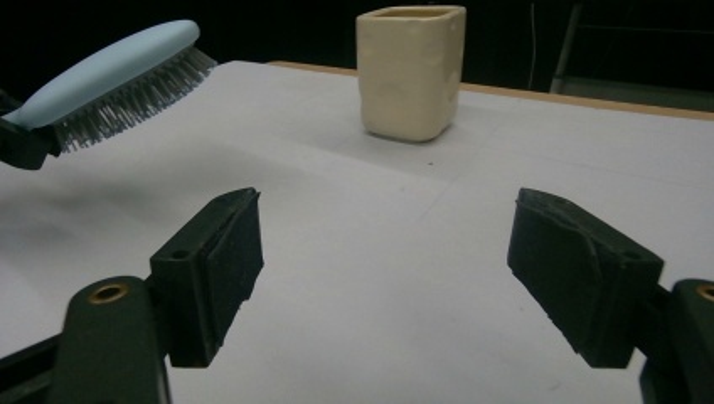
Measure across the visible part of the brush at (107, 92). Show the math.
True size ~ 11.2 cm
Opposite edges: (34, 131), (194, 47)
Size in pixels = sqrt((194 - 34)**2 + (131 - 47)**2) = 181 px
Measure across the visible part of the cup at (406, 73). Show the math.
True size ~ 9.3 cm
Opposite edges: (357, 73), (460, 73)
Size in pixels = 460 - 357 = 103 px
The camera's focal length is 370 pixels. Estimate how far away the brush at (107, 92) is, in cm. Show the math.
Distance from the camera = focal length * true size / size in pixels = 370 * 11.2 / 181 = 22.9 cm
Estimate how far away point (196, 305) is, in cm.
6.7
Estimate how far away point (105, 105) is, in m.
0.216
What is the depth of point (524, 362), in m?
0.159
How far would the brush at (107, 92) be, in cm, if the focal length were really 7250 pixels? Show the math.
Distance from the camera = focal length * true size / size in pixels = 7250 * 11.2 / 181 = 448.6 cm
